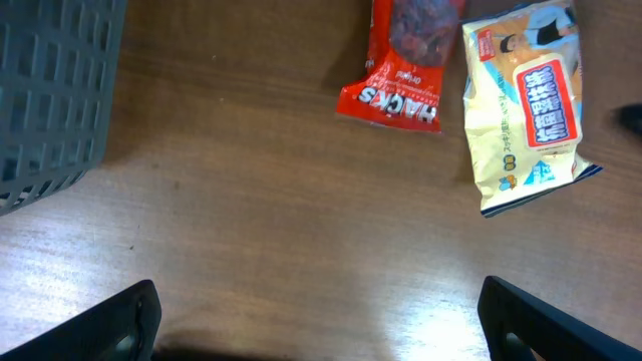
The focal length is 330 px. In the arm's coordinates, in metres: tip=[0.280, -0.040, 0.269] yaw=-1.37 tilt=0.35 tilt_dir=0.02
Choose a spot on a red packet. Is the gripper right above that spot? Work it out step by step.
Red packet: pixel (391, 99)
Where the gripper would land: (305, 182)
Error right in the image ≈ 0.089 m
Error up in the image ≈ 0.092 m
Image right, in the arm's axes = (cos(yaw), sin(yaw)) = (cos(-1.37), sin(-1.37)) = (0.199, -0.980)
Image up, in the arm's axes = (-sin(yaw), cos(yaw)) = (0.980, 0.199)
Move = error right × image right + error up × image up = 0.089 × (0.199, -0.980) + 0.092 × (0.980, 0.199) = (0.108, -0.069) m
New position = tip + move = (0.280, -0.040) + (0.108, -0.069) = (0.388, -0.109) m
Length of the move = √(0.108² + (-0.069)²) = 0.128 m
Lined up (within 0.02 m)? 0.128 ≥ 0.02, so no
